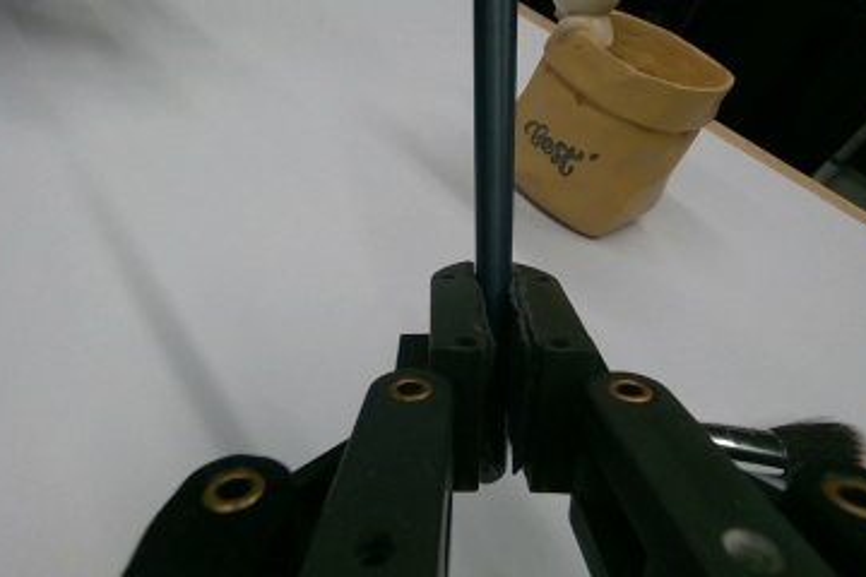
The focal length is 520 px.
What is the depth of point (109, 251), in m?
0.170
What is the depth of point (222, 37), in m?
0.293
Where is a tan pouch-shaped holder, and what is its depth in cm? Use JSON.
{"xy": [617, 104], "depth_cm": 20.4}
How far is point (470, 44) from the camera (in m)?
0.380
